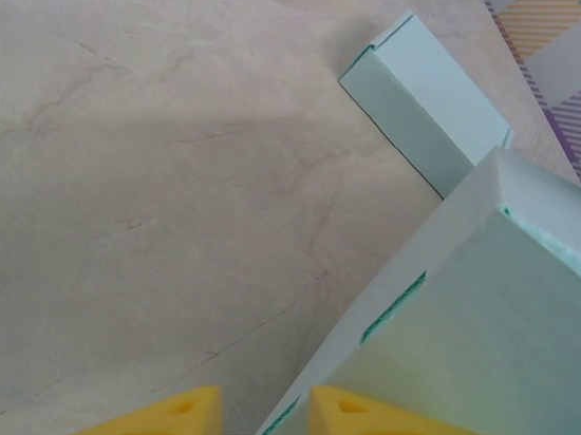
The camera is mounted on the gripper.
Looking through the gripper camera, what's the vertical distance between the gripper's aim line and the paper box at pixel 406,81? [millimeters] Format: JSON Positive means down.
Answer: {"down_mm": -50}
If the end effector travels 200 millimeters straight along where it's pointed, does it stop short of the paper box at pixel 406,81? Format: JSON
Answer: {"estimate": true}
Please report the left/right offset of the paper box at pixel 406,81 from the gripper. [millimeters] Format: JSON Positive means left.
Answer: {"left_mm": -115}
